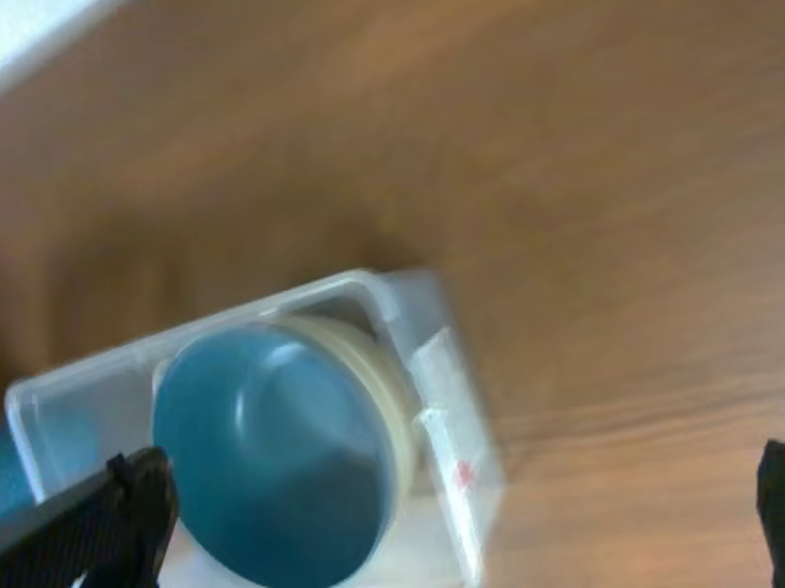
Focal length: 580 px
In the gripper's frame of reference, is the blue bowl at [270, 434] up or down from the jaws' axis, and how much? 198 millimetres down
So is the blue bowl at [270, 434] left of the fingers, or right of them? Left
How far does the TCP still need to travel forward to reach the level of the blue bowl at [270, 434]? Roughly 240 millimetres
